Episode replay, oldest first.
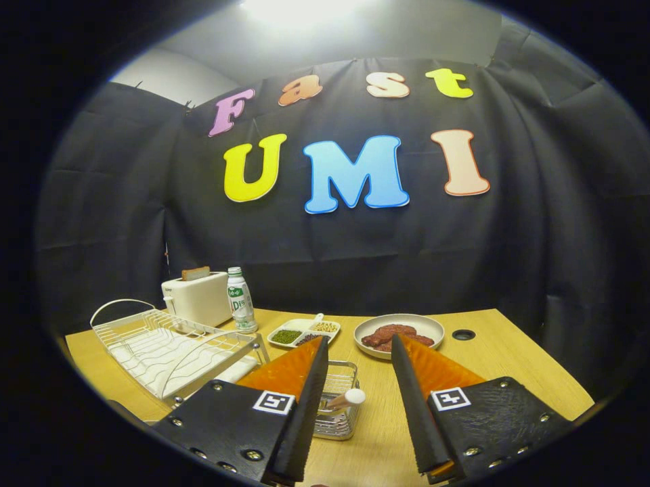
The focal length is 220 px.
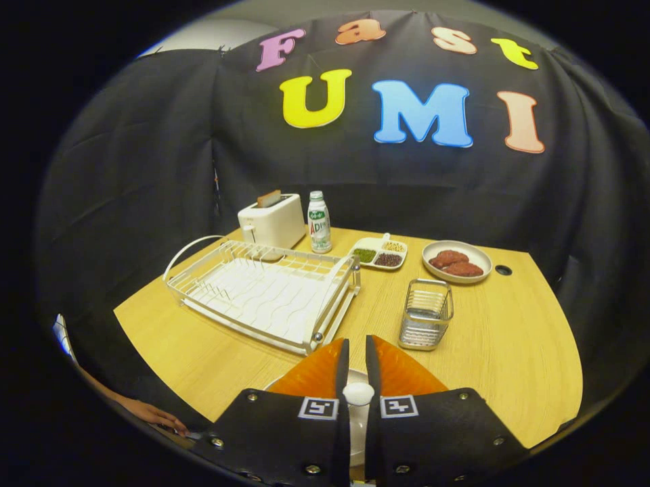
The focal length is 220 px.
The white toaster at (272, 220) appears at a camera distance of 0.579 m.
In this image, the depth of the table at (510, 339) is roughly 0.256 m.
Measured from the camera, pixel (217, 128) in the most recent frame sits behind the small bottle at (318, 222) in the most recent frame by 0.266 m.
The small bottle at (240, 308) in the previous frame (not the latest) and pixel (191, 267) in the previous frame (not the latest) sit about 0.544 m from each other.
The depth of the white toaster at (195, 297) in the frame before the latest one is 0.483 m.
